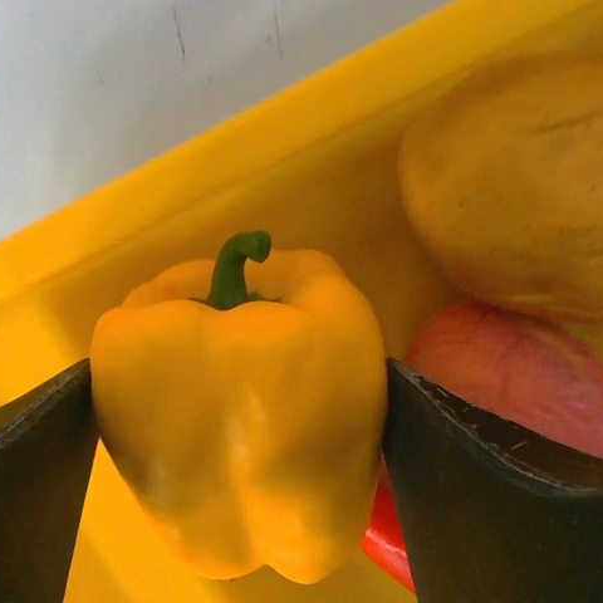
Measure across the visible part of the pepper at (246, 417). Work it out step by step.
Real span: about 6.4 cm
Edges: (97, 417), (383, 417)
Span in the image = 383 - 97 = 286 px
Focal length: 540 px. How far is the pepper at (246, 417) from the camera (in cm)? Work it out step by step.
Depth = focal length * real span / span in the image = 540 * 6.4 / 286 = 12.1 cm
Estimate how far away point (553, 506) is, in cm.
6.4
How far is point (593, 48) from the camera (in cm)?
14.8
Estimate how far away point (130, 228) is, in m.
0.113
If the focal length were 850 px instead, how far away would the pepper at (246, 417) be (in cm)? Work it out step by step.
Depth = focal length * real span / span in the image = 850 * 6.4 / 286 = 19.0 cm
